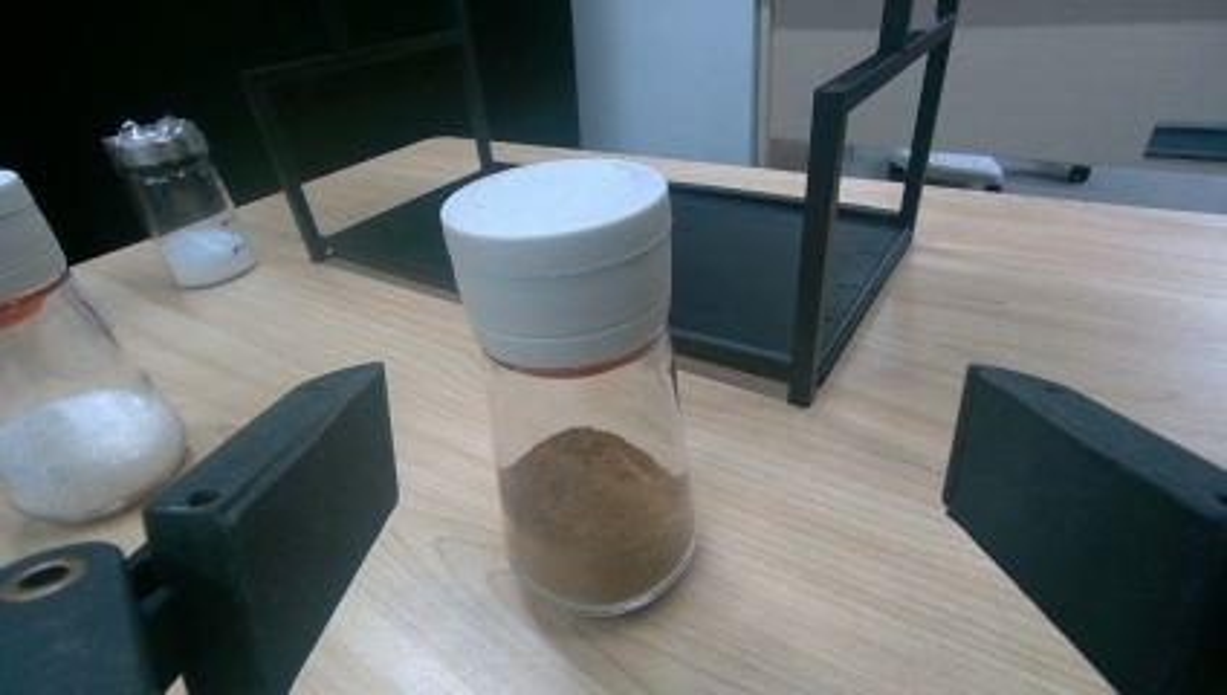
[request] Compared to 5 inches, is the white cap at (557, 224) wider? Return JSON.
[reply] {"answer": false}
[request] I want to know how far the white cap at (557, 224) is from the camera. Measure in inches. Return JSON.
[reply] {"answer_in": 6.0}
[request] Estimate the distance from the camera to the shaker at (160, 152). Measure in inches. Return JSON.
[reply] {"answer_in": 18.7}
